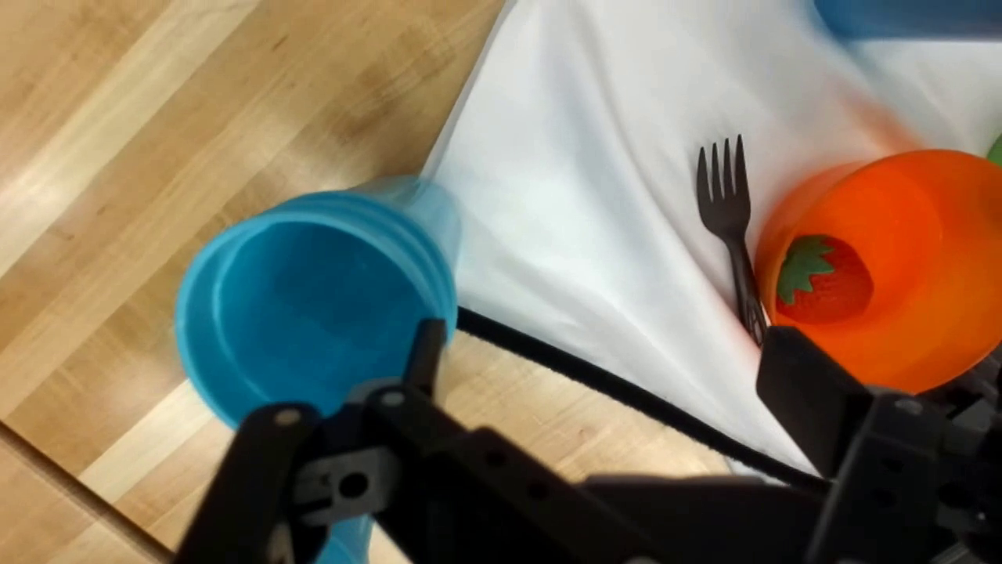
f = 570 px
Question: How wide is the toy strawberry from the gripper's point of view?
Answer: 5 centimetres.

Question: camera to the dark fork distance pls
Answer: 29 centimetres.

